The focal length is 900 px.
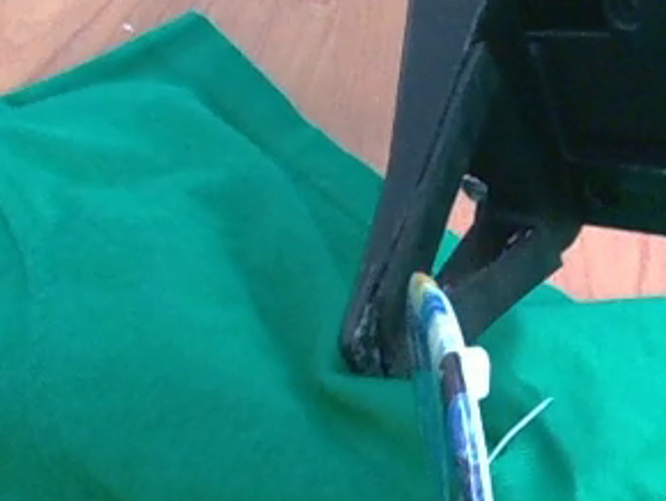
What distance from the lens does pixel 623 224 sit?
196mm

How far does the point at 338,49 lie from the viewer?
1.005 feet

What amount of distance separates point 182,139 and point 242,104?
2.8 centimetres

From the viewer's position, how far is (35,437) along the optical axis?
0.17m

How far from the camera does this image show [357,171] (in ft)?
0.86

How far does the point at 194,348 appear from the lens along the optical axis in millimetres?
190

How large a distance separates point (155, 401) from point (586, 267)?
0.500 ft

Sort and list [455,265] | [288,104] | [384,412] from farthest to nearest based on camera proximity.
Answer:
[288,104] → [384,412] → [455,265]

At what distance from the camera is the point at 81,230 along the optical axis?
203mm

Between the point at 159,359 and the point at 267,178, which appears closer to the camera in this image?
the point at 159,359

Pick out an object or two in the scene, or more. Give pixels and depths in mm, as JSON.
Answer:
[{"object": "small round brooch", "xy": [465, 435], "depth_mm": 85}]

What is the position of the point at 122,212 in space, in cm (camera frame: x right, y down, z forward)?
(-4.7, -0.9, 21.2)

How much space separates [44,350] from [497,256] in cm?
8.8

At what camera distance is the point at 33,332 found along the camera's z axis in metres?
0.18

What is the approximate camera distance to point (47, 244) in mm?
196

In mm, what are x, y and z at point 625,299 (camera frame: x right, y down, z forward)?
(86, 14, 254)

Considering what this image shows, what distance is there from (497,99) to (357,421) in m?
0.07

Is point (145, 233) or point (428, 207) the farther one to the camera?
point (145, 233)
